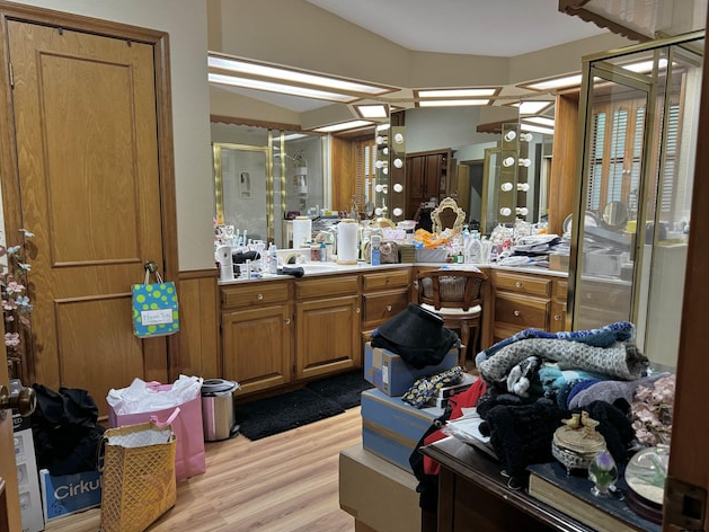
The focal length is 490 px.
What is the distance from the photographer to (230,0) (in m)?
3.02

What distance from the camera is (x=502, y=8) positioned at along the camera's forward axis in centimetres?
311

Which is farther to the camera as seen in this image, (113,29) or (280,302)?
(280,302)

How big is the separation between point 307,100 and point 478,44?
136cm

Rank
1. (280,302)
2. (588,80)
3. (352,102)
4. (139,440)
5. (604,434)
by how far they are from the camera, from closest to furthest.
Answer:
(604,434) < (139,440) < (588,80) < (280,302) < (352,102)

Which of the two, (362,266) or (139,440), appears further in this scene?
(362,266)

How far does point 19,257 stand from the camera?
91.0 inches

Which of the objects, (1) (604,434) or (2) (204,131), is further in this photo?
(2) (204,131)

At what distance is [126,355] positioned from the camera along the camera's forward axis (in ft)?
8.77

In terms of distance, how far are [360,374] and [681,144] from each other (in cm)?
251

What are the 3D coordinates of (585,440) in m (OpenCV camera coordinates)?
(0.43, 0.33, 0.92)

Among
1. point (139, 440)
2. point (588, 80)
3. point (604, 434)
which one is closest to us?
point (604, 434)

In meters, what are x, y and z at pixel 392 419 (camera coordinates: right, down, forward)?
(0.12, 0.49, 1.57)

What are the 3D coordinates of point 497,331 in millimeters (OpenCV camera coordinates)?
(1158, 533, 3980)

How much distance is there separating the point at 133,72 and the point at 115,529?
215 centimetres

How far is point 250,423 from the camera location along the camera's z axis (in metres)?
2.98

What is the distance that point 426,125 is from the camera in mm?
4388

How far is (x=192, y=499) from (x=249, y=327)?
44.7 inches

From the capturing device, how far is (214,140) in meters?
3.32

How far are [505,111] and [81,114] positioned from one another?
10.8 ft

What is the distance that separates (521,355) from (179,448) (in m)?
1.83

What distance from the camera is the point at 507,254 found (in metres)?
4.10

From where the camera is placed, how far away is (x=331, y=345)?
11.8ft
